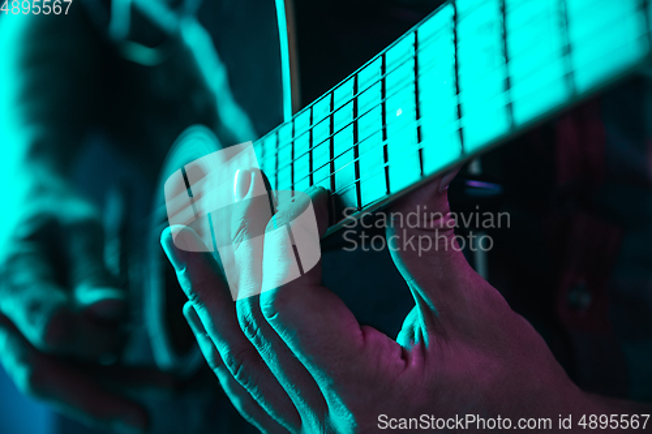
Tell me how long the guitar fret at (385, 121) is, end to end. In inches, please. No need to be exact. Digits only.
2
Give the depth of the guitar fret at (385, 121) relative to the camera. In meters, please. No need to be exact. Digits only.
0.17
